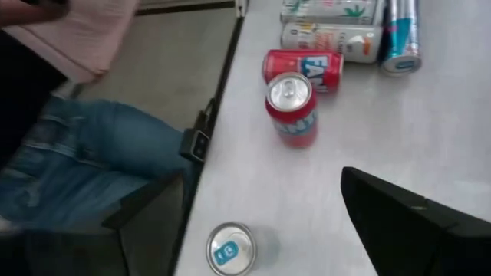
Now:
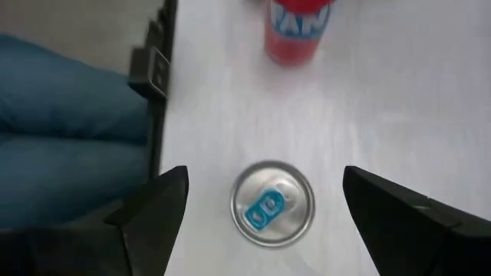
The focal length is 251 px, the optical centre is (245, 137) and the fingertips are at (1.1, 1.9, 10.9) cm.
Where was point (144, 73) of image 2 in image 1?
[189, 146]
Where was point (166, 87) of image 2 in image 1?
[204, 155]
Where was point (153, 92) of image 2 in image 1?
[193, 159]
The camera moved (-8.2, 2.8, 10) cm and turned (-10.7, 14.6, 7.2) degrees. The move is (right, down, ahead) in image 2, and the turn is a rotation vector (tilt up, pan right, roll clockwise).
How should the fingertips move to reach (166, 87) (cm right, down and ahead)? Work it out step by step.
In image 1: (204, 155)
Lens distortion: small
With the camera's turn undone = (204, 155) rotated by (10.7, -14.6, -7.2) degrees = (134, 117)
Parallax in x = 134 - 166 = -32 px
Pixels from centre = 134 - 245 = -111 px
Depth = (focal length · move right - pixels from centre · move ahead) / parallax = (251 · (-8.2) - (-111) · 10) / (-32) = (-2058.2 - (-1110)) / (-32) = -948.2 / (-32) = 29.6 cm
Right of the camera = (x - centre x) · depth / focal length = (166 - 245) · 29.6 / 251 = -9.3 cm
Down from the camera = (y - centre y) · depth / focal length = (87 - 137) · 29.6 / 251 = -5.9 cm
Offset = (right, down, depth) - fingertips = (-9.3, -5.9, 29.6) - (1.1, 1.9, 10.9) = (-10.4, -7.8, 18.7) cm
Between the fingers? no
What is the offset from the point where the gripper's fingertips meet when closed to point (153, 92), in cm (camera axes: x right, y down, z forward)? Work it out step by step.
In image 1: (193, 159)
Lens distortion: small
With the camera's turn undone = (193, 159) rotated by (10.7, -14.6, -7.2) degrees = (122, 123)
Parallax in x = 122 - 153 = -31 px
Pixels from centre = 122 - 245 = -123 px
Depth = (focal length · move right - pixels from centre · move ahead) / parallax = (251 · (-8.2) - (-123) · 10) / (-31) = (-2058.2 - (-1230)) / (-31) = -828.2 / (-31) = 26.7 cm
Right of the camera = (x - centre x) · depth / focal length = (153 - 245) · 26.7 / 251 = -9.8 cm
Down from the camera = (y - centre y) · depth / focal length = (92 - 137) · 26.7 / 251 = -4.8 cm
Offset = (right, down, depth) - fingertips = (-9.8, -4.8, 26.7) - (1.1, 1.9, 10.9) = (-10.9, -6.7, 15.8) cm
Between the fingers? no
